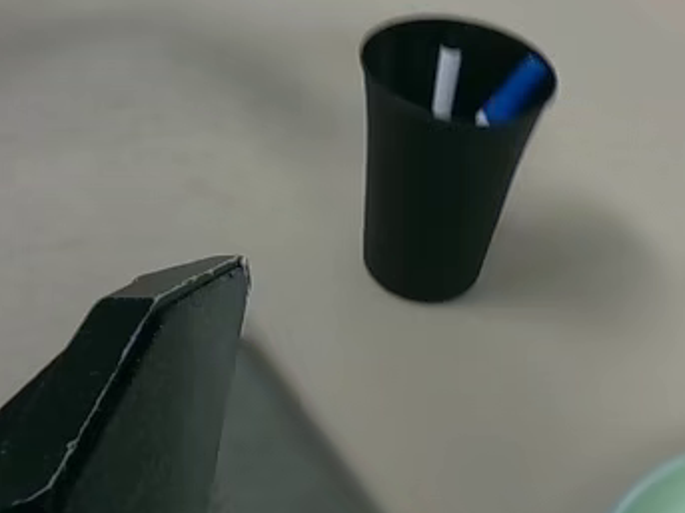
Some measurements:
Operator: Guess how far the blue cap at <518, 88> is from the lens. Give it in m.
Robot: Depth: 0.308 metres.
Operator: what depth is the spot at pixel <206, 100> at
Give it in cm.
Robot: It's roughly 45.0 centimetres from the lens.
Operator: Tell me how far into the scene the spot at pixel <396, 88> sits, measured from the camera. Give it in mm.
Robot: That's 321 millimetres.
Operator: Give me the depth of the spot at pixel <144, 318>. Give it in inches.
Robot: Roughly 3.1 inches.
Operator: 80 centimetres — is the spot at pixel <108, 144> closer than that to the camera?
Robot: yes
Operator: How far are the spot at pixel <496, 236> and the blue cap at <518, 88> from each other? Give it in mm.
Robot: approx 98 millimetres
